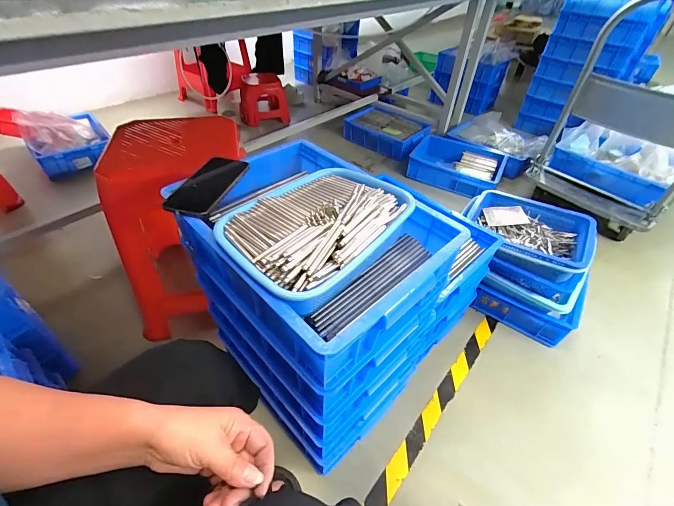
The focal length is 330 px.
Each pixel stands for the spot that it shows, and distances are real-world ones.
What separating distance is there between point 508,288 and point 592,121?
790 millimetres

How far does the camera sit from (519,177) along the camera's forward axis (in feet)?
5.077

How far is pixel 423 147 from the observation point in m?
1.639

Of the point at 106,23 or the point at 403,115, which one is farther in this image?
the point at 403,115

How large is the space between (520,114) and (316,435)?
215.6 cm

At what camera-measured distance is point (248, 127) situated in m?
1.789

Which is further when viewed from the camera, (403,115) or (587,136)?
(403,115)

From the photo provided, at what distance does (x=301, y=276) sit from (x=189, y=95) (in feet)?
6.190

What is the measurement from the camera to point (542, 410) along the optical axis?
0.817 meters

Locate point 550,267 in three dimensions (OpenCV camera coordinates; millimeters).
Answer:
(531, 36, 814)

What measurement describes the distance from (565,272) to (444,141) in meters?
1.058

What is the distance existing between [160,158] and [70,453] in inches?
22.09

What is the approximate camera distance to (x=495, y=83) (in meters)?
2.129

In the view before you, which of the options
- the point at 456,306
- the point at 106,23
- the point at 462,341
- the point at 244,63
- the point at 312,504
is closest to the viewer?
the point at 312,504

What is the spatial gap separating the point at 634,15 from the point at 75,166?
2520 mm

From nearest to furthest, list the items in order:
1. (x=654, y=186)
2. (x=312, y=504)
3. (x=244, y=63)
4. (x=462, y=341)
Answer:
(x=312, y=504) < (x=462, y=341) < (x=654, y=186) < (x=244, y=63)

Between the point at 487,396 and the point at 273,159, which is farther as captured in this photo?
the point at 487,396

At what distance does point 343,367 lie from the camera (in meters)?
0.424

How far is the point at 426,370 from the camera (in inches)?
33.95

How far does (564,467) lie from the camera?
0.753 m

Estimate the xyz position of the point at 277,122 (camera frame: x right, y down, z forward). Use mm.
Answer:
(-337, -741, 1849)

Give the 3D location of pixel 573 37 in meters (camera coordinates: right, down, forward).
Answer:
(1.182, -1.080, 1.631)

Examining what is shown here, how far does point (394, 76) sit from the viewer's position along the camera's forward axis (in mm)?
2379
